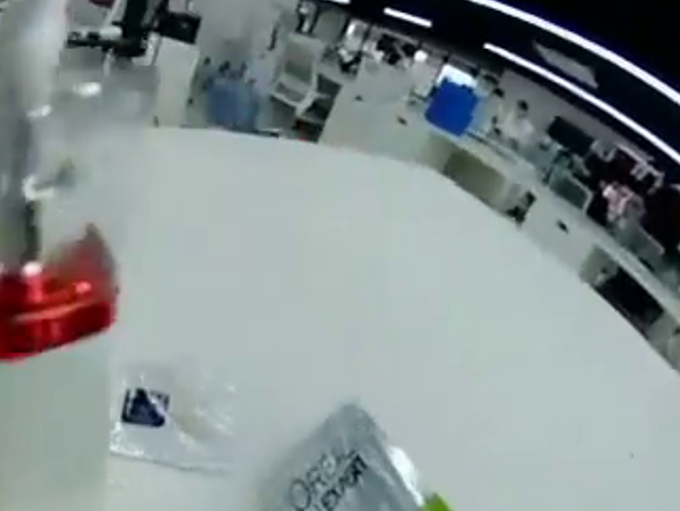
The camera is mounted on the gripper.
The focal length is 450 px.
> Find the distance between pixel (x=412, y=220) and pixel (x=461, y=406).
a) 21.5 centimeters
b) 37.6 centimeters
b) 37.6 centimeters
> Compare the depth of pixel (x=220, y=353) and pixel (x=5, y=393). Which is farther?
a) pixel (x=220, y=353)
b) pixel (x=5, y=393)
a) pixel (x=220, y=353)
> Depth order question: does pixel (x=412, y=220) come after pixel (x=645, y=243) going away from the camera?
a) Yes
b) No
b) No
> camera to pixel (x=461, y=406) distance pls
a) 30.4 centimeters
b) 54.5 centimeters
a) 30.4 centimeters
